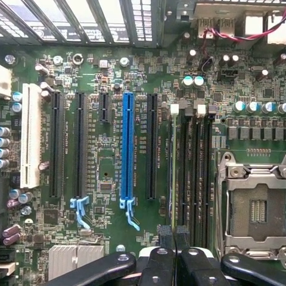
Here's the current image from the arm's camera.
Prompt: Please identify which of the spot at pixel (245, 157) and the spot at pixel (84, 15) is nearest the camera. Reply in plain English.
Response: The spot at pixel (245, 157) and the spot at pixel (84, 15) differ in depth, and the closer of them is the spot at pixel (84, 15).

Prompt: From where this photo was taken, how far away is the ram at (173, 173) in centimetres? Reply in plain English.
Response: The depth of the ram at (173, 173) is 20.3 cm.

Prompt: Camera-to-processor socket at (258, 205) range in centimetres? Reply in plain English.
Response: The distance from the camera to the processor socket at (258, 205) is 20.0 cm.

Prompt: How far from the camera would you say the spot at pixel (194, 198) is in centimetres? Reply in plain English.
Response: The picture puts the spot at pixel (194, 198) at a depth of 20.4 cm.

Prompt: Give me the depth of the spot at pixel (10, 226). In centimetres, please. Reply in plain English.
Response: The spot at pixel (10, 226) is at a depth of 21.3 cm.

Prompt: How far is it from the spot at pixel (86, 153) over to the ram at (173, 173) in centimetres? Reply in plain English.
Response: The Euclidean distance from the spot at pixel (86, 153) to the ram at (173, 173) measures 7.8 cm.

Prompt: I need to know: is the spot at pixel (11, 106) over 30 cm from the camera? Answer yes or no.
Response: no

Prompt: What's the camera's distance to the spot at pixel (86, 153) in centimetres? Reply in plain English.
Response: The scene depth at the spot at pixel (86, 153) is 21.1 cm.

